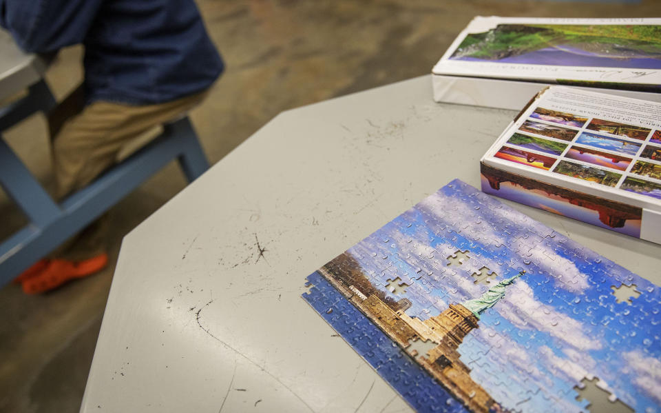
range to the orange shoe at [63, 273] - 1.63 m.
